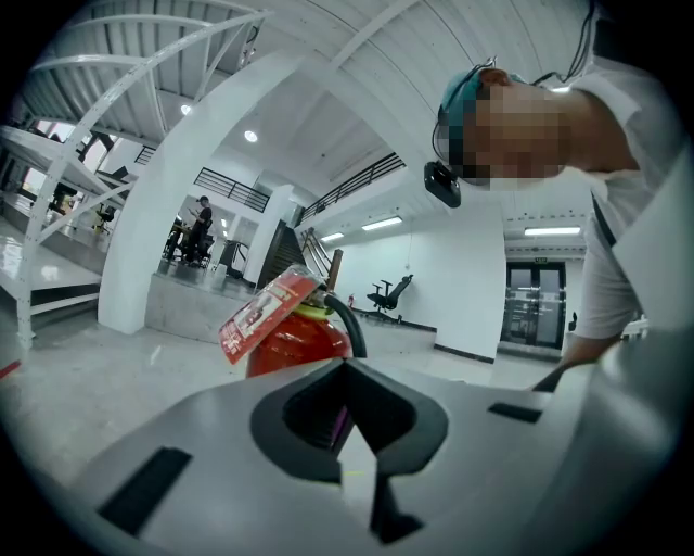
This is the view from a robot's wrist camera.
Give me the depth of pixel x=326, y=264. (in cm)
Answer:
429.2
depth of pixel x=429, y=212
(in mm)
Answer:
3373
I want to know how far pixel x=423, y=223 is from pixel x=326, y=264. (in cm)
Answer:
261.3
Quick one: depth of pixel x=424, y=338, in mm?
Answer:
2341
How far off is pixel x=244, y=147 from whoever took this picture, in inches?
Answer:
182.9
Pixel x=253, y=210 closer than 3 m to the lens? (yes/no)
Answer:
no
